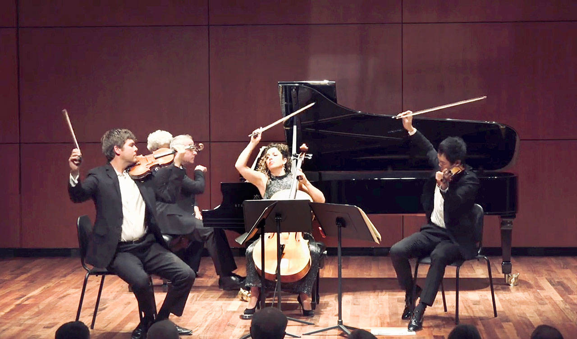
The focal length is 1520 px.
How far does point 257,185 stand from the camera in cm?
1047

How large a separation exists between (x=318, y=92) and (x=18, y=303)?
265cm

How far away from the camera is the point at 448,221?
9.41 meters

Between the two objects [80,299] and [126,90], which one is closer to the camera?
[80,299]

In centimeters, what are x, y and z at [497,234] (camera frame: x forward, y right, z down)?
(1419, 196, 60)

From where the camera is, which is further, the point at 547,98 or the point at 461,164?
the point at 547,98

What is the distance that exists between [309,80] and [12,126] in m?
2.85

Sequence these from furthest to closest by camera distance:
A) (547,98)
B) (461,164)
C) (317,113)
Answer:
1. (547,98)
2. (317,113)
3. (461,164)

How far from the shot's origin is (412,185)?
11.1 metres

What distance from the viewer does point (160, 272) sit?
28.4 feet

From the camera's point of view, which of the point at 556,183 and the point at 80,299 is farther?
the point at 556,183

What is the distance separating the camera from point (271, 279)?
9.45 m

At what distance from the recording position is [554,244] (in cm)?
1416

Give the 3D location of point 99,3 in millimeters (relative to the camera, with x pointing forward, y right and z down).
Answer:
(14109, -1757, -1545)

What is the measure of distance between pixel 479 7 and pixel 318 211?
223 inches

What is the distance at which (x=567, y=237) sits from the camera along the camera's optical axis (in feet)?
46.3

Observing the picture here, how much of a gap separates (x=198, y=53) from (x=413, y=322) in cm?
568

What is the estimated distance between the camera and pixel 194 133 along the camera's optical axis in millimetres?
14328

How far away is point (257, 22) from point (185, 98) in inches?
38.9

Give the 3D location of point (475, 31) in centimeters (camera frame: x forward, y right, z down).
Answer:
(1389, 172, -126)

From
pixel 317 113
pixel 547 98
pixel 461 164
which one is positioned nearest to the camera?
pixel 461 164

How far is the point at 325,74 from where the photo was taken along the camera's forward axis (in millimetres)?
14109

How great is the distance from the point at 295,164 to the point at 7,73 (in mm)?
5183
